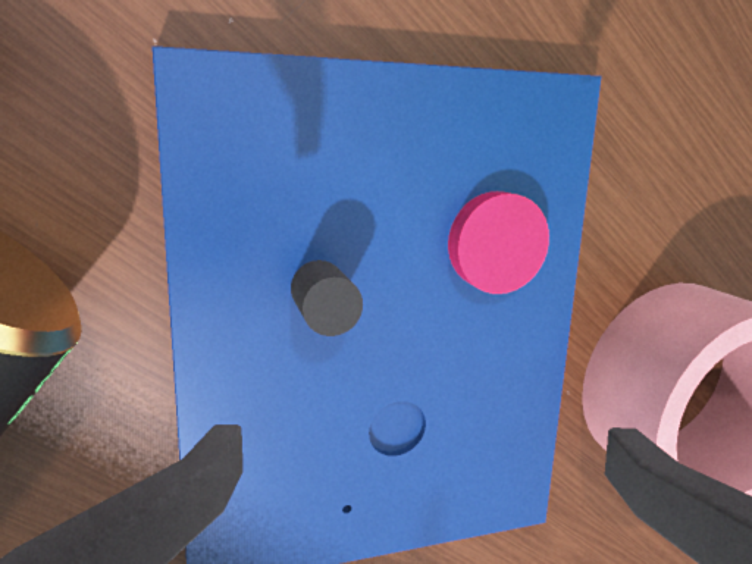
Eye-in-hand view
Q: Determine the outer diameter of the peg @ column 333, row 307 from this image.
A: 2.0 cm.
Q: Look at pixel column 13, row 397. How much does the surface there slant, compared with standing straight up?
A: 28°.
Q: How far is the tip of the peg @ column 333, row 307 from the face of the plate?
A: 2.5 cm.
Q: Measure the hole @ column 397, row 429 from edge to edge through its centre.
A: 2.5 cm.
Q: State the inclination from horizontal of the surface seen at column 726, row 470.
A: 90°.
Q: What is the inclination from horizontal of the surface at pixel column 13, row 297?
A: 90°.
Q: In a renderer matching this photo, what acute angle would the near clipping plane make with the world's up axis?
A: 67°.
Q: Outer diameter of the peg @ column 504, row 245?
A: 3.8 cm.
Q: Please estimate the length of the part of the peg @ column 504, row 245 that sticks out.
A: 0.9 cm.
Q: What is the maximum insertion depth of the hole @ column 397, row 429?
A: 0.4 cm.
